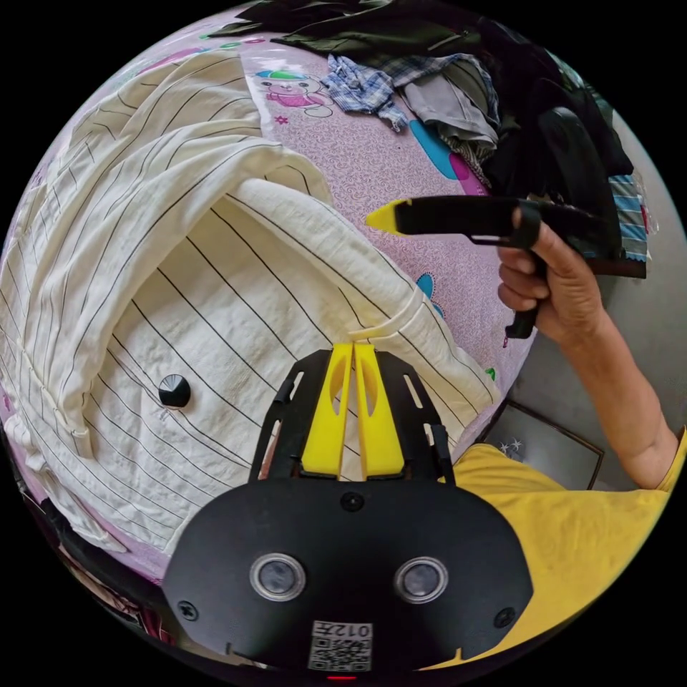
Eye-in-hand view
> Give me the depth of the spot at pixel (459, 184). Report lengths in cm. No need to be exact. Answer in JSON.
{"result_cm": 22}
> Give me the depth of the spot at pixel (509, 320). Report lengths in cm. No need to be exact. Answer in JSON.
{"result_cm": 32}
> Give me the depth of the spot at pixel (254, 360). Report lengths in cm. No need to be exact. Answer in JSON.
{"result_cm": 13}
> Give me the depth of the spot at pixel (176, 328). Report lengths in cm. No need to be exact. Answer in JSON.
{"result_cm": 11}
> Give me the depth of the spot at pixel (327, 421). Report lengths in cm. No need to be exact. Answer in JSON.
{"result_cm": 8}
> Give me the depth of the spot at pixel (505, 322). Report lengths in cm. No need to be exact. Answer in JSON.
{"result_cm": 31}
